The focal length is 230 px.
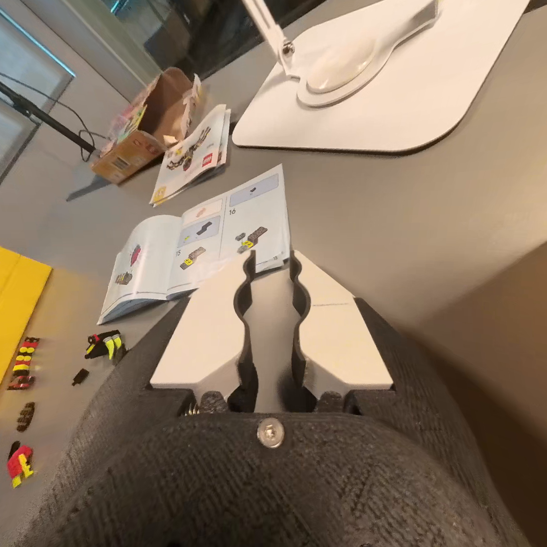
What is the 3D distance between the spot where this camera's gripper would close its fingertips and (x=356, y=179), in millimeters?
81

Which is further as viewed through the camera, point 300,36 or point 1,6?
point 1,6

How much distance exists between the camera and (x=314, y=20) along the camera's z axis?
0.279 meters

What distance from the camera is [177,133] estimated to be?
1.199 ft

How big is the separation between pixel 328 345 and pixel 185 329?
0.162 feet

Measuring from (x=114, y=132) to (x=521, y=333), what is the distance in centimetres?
56.1

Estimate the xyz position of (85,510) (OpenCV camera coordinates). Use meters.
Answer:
(-0.033, 0.041, 0.040)

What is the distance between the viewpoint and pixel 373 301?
12.8 centimetres

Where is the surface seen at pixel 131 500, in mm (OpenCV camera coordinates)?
(-26, 41, 41)

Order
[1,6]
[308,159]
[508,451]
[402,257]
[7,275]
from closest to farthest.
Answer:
[508,451], [402,257], [308,159], [7,275], [1,6]

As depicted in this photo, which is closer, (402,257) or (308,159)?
(402,257)

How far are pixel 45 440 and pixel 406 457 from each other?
37.2 centimetres

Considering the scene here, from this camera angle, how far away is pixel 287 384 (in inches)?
5.36

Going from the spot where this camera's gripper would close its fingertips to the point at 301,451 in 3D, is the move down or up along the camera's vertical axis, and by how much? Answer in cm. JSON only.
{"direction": "down", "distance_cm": 5.0}

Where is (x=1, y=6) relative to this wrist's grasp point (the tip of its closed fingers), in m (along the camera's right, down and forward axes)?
(-2.435, -2.378, 1.902)

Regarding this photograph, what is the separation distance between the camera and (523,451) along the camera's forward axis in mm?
83

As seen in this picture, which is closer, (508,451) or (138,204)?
(508,451)

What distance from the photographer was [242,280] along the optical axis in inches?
4.14

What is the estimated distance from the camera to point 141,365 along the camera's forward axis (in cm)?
6.9

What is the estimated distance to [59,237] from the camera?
52.9 centimetres

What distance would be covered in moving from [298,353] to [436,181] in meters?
0.133

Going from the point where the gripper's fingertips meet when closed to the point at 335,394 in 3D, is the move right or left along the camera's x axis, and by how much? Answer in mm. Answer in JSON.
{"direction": "right", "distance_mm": 17}

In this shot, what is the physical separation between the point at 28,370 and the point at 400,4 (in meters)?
0.618

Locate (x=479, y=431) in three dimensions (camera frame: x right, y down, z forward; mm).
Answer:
(81, 62, 90)

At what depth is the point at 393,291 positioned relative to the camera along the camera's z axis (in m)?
0.125

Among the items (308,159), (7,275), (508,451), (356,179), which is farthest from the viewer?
(7,275)

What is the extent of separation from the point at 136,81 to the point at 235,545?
3.758m
